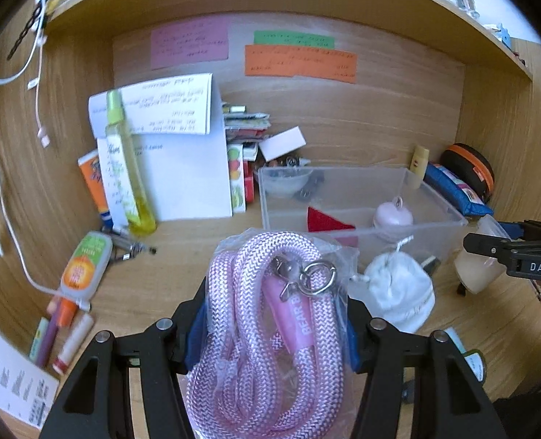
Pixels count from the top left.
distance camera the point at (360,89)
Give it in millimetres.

It's roughly 359 mm from the lens.

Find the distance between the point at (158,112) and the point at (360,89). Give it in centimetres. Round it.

About 36 cm.

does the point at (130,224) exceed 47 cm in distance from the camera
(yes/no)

No.

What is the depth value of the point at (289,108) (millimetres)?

The depth is 380 mm.

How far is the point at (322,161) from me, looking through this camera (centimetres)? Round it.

44 cm from the camera.

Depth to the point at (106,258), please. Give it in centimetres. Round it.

About 24 cm from the camera.

